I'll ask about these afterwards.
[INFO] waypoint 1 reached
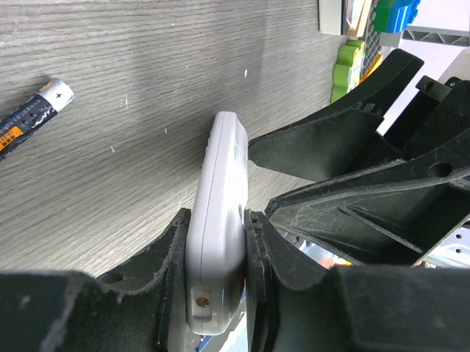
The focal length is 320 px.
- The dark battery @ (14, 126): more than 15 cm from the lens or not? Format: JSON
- {"answer": false}
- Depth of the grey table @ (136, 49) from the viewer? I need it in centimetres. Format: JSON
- {"answer_cm": 14.2}
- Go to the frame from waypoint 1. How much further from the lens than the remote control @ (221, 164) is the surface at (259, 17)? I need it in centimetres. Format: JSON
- {"answer_cm": 7.2}
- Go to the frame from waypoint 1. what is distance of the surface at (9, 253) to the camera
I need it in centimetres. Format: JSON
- {"answer_cm": 12.3}
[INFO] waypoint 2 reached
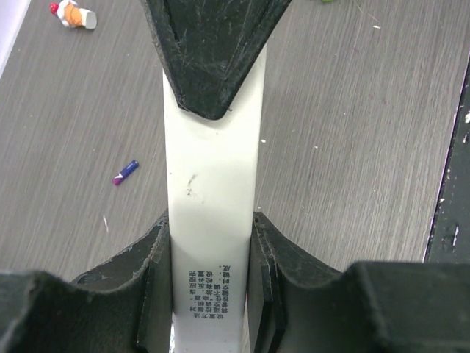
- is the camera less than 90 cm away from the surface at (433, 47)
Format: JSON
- {"answer": true}
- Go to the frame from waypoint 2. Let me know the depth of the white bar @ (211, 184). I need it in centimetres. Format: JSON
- {"answer_cm": 10.2}
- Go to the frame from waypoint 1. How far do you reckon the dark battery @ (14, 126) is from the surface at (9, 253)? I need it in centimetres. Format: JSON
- {"answer_cm": 5.4}
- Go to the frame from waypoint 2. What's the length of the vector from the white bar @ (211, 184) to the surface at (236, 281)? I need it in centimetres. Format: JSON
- {"answer_cm": 3.8}
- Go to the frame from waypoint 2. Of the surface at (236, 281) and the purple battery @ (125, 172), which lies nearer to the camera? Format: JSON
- {"answer": "surface at (236, 281)"}
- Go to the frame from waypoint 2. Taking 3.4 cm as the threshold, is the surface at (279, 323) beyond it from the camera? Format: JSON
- {"answer": true}
